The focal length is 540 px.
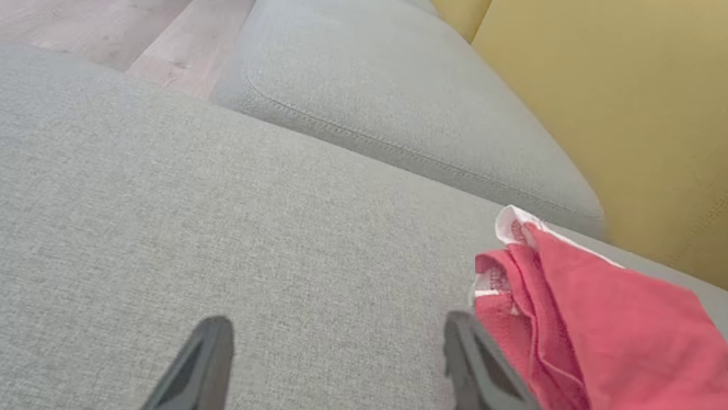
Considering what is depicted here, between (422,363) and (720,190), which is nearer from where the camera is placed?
(422,363)

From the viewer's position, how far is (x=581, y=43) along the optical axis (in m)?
1.088

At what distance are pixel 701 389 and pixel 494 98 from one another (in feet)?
2.454

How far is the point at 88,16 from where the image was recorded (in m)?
1.579

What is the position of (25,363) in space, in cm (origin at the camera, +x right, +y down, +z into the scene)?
(-12.3, 5.7, 18.1)

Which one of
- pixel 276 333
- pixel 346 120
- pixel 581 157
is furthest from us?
pixel 581 157

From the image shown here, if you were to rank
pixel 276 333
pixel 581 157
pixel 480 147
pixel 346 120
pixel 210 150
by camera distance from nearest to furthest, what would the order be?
1. pixel 276 333
2. pixel 210 150
3. pixel 346 120
4. pixel 480 147
5. pixel 581 157

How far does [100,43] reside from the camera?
1.450 meters

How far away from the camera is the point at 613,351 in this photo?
0.244 metres

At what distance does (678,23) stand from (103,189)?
88.5cm

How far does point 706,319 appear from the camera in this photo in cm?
29.2

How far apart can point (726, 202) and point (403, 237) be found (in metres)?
0.542

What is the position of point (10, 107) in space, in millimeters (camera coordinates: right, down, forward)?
(-218, -60, 328)

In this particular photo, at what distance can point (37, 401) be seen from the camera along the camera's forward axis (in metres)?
0.171

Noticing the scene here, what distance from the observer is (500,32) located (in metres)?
1.486

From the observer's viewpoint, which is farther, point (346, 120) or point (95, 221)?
point (346, 120)

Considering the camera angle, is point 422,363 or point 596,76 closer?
point 422,363

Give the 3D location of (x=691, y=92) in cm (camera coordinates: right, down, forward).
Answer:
(45.1, -15.3, 78.2)

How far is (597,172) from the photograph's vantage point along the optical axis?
2.933 feet

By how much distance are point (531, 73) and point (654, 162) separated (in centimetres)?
50.1

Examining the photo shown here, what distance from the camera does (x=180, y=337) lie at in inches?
8.51

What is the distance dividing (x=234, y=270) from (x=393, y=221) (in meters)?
0.138

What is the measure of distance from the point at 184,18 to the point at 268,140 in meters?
1.717
